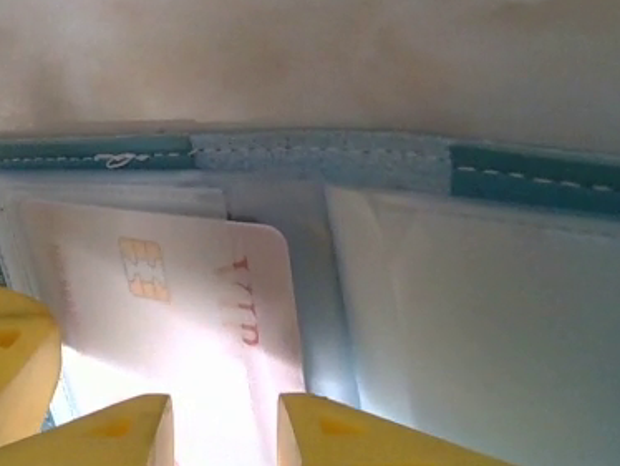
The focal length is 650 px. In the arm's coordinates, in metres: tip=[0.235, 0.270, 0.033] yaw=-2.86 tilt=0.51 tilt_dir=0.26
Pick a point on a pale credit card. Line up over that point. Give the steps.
Pale credit card: at (176, 304)
Going straight down, the gripper lands at: (276, 355)
Gap right in the image ≈ -0.019 m
Gap up in the image ≈ 0.004 m
Image right, in the arm's axes = (cos(yaw), sin(yaw)) = (cos(-2.86), sin(-2.86)) = (-0.961, -0.278)
Image up, in the arm's axes = (-sin(yaw), cos(yaw)) = (0.278, -0.961)
Move = gap right × image right + gap up × image up = -0.019 × (-0.961, -0.278) + 0.004 × (0.278, -0.961) = (0.019, 0.001) m
New position = tip + move = (0.235, 0.270) + (0.019, 0.001) = (0.254, 0.271) m
Length of the move = √(0.019² + 0.001²) = 0.019 m
Lined up to begin with (within 0.02 m)? 0.019 < 0.02, so yes
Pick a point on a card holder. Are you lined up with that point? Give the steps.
Card holder: at (541, 307)
Going straight down, the gripper lands at: (276, 355)
Gap right in the image ≈ 0.035 m
Gap up in the image ≈ 0.018 m
Image right, in the arm's axes = (cos(yaw), sin(yaw)) = (cos(-2.86), sin(-2.86)) = (-0.961, -0.278)
Image up, in the arm's axes = (-sin(yaw), cos(yaw)) = (0.278, -0.961)
Move = gap right × image right + gap up × image up = 0.035 × (-0.961, -0.278) + 0.018 × (0.278, -0.961) = (-0.029, -0.027) m
New position = tip + move = (0.235, 0.270) + (-0.029, -0.027) = (0.206, 0.243) m
Length of the move = √((-0.029)² + (-0.027)²) = 0.040 m
Lined up (within 0.02 m)? 0.040 ≥ 0.02, so no
